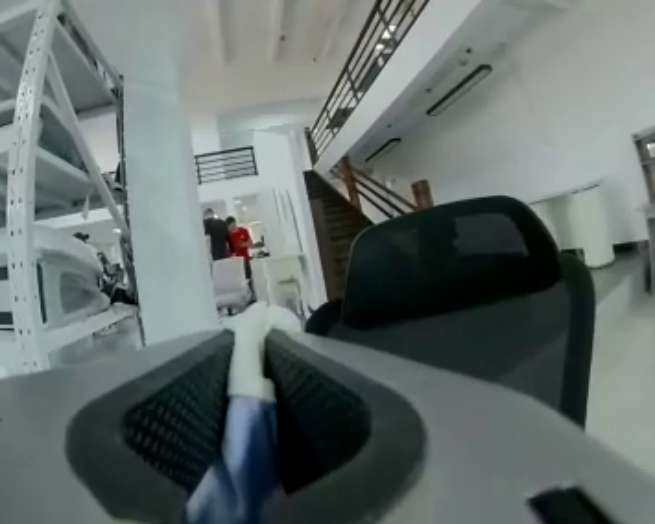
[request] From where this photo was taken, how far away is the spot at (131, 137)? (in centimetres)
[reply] 72.9
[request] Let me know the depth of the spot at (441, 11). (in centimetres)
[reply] 191.6
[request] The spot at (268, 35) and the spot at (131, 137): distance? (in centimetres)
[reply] 696.6
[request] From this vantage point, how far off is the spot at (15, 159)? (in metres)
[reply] 0.285
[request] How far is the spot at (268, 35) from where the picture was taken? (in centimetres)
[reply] 536.5
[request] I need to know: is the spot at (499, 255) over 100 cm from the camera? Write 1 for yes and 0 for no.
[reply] 0
